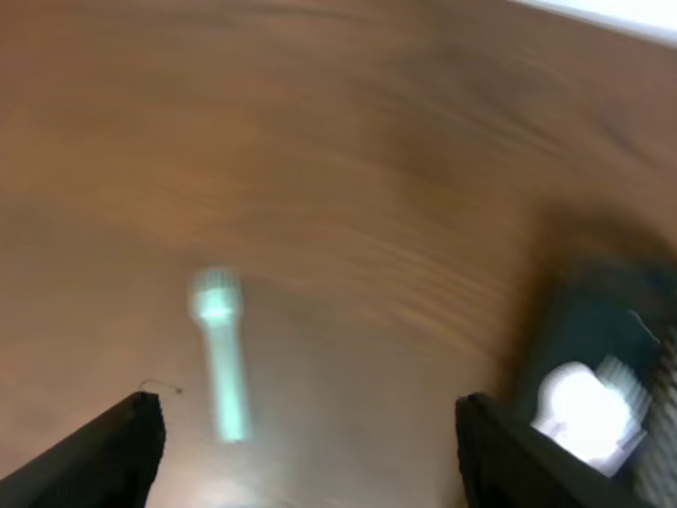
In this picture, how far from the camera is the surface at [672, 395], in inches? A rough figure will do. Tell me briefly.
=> I'd estimate 14in.
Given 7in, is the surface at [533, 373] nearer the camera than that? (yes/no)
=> no
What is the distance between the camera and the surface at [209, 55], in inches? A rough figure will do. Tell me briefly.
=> Roughly 18in from the viewpoint.
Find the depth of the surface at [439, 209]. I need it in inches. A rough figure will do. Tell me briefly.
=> Looks like 17in.
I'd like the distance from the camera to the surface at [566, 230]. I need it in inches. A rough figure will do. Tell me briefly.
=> Maybe 17in.
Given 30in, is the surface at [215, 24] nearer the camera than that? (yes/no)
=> yes
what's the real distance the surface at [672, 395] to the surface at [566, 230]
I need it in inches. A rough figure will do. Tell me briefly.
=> Roughly 6in in a straight line.
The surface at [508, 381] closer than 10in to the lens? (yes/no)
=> no
